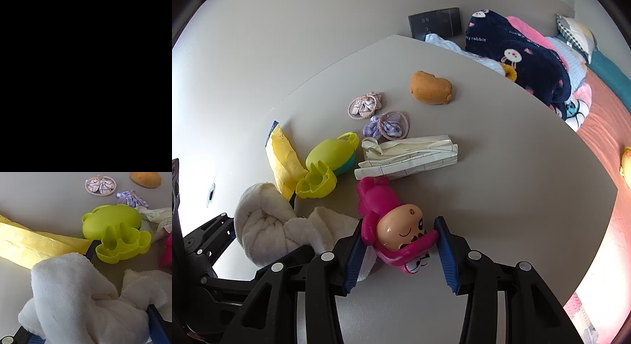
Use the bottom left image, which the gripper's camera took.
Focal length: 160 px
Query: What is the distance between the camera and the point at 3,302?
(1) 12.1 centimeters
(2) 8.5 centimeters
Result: (1)
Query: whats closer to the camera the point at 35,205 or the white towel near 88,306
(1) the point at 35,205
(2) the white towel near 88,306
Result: (2)
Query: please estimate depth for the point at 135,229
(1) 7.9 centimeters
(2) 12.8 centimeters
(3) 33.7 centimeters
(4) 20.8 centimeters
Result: (2)
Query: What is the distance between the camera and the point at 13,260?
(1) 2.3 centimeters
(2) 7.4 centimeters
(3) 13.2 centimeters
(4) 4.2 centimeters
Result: (3)
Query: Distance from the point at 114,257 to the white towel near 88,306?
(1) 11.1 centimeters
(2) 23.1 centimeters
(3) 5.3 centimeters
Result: (3)
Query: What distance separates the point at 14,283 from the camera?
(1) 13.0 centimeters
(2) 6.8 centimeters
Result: (1)
